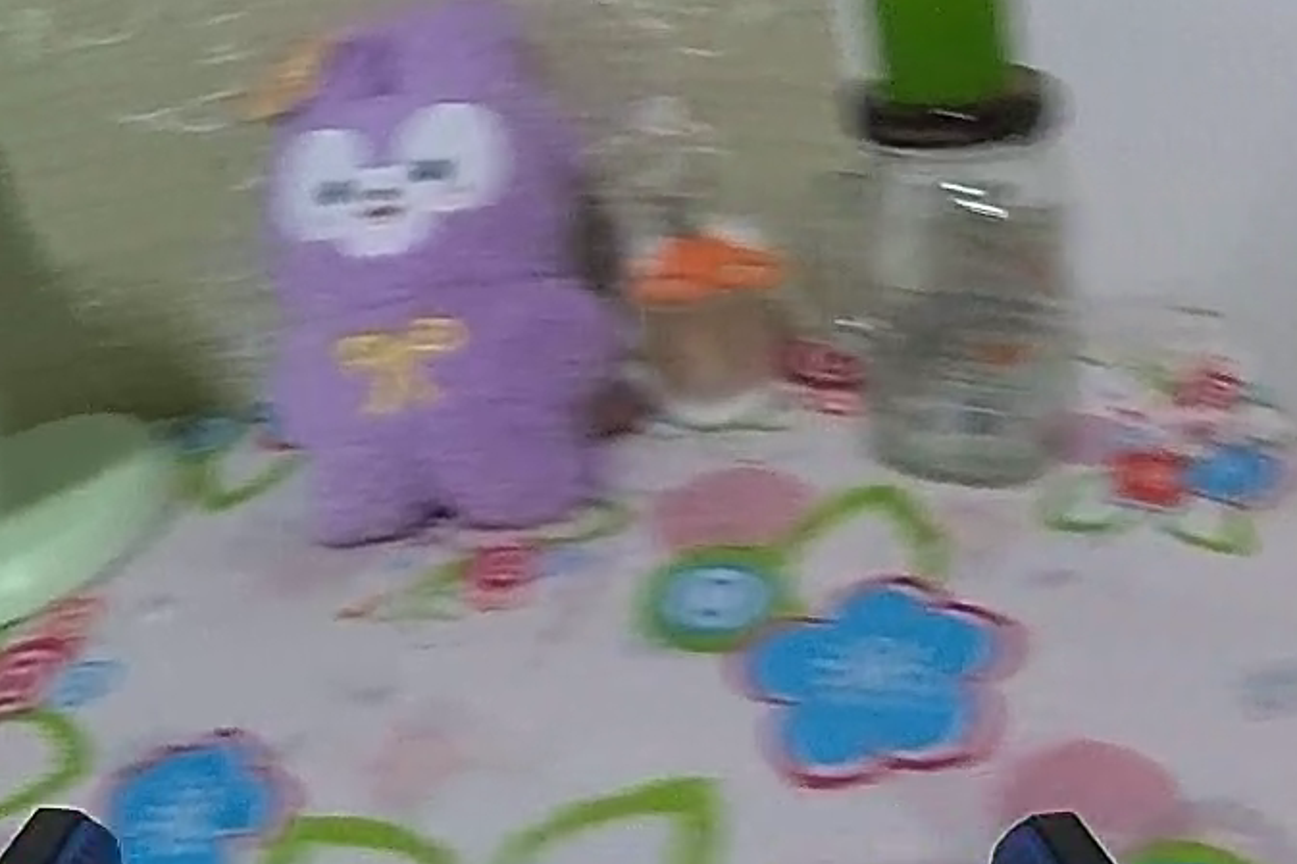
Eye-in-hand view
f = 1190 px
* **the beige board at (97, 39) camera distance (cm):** 51.8
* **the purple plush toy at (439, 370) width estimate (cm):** 11.8
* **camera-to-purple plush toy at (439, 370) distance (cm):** 43.5
